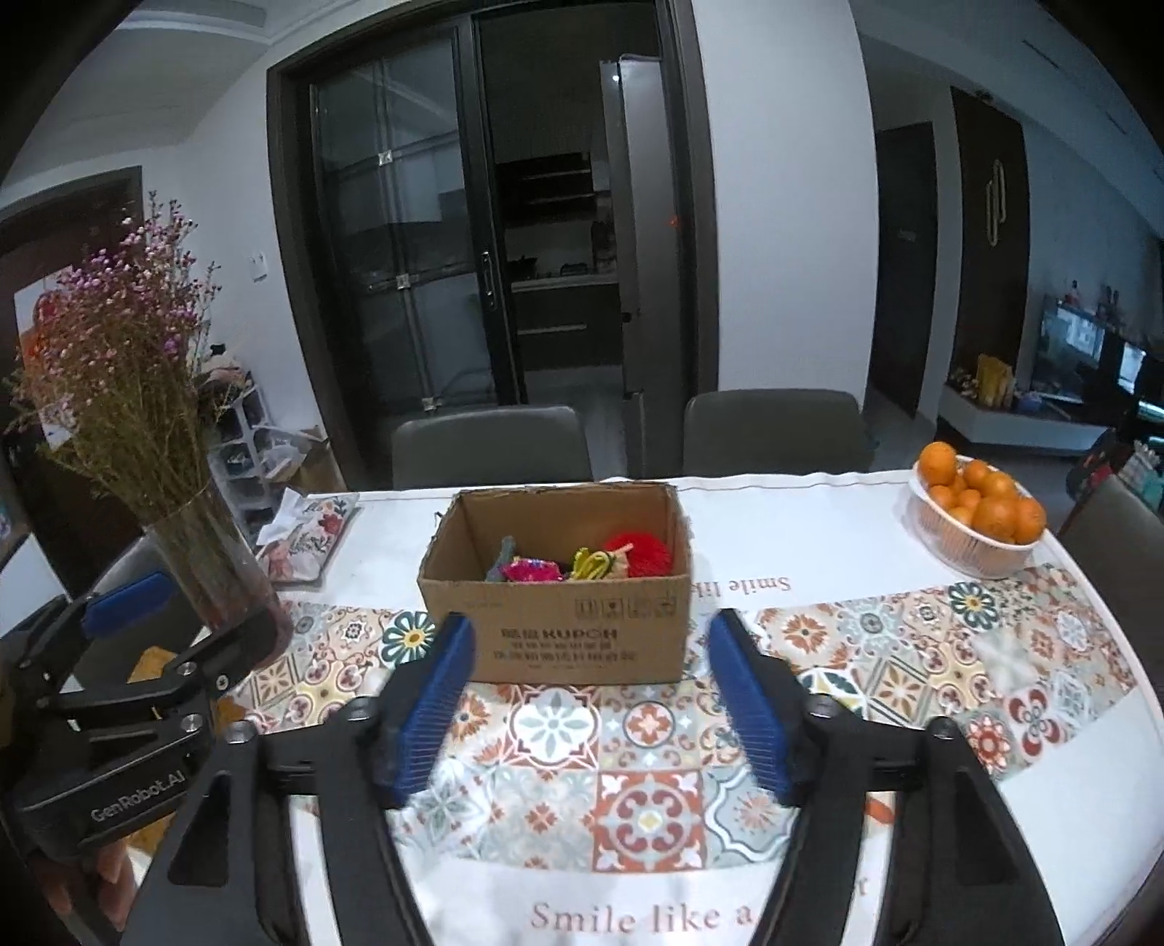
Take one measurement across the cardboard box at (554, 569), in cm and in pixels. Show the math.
Real size ≈ 20.5 cm
Edge pixels: (553, 484), (557, 684)
Size in pixels = sqrt((557 - 553)^2 + (684 - 484)^2) = 200 px
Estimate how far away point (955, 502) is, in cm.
50.9
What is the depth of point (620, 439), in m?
2.47
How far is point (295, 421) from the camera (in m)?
1.62
